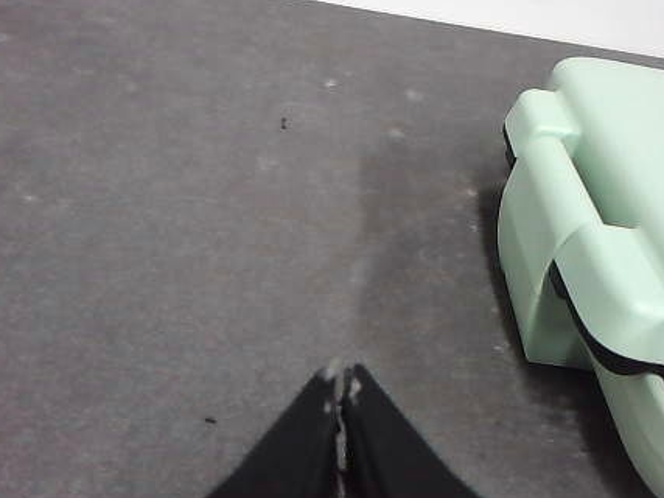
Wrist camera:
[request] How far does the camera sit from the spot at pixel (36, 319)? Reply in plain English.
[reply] The camera sees the spot at pixel (36, 319) at a depth of 28.7 centimetres.
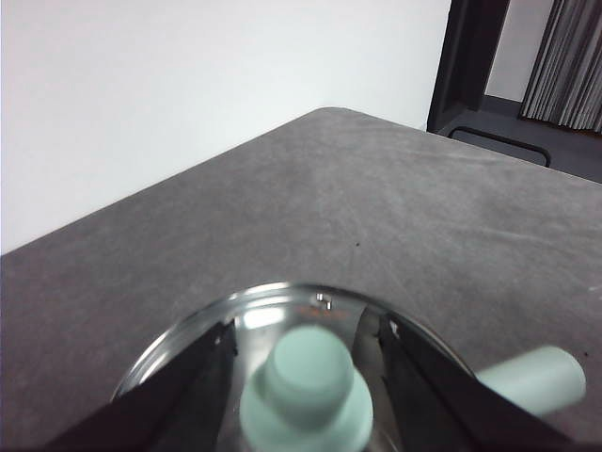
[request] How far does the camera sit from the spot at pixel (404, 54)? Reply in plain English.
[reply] The camera sees the spot at pixel (404, 54) at a depth of 108.4 centimetres.
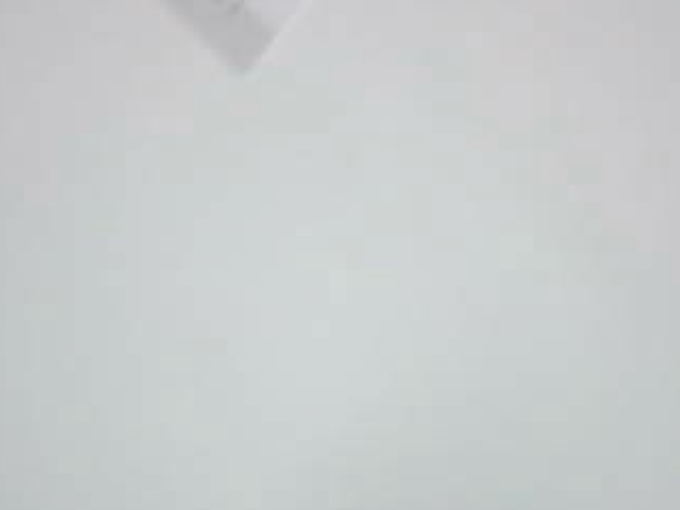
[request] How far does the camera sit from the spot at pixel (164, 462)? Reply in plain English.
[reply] The camera sees the spot at pixel (164, 462) at a depth of 74.4 centimetres.
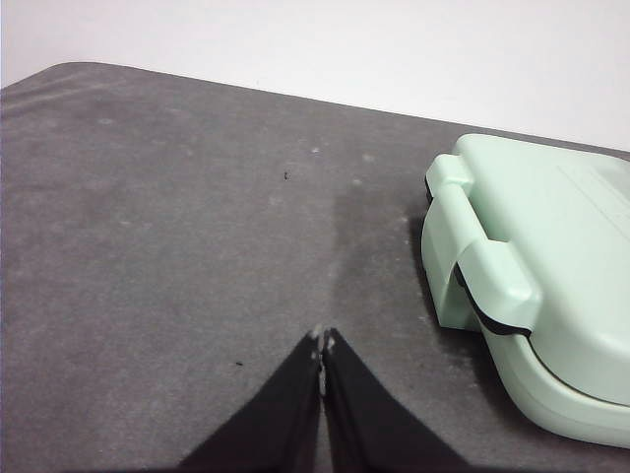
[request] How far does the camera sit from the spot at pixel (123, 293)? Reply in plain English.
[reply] The camera sees the spot at pixel (123, 293) at a depth of 28.7 centimetres.
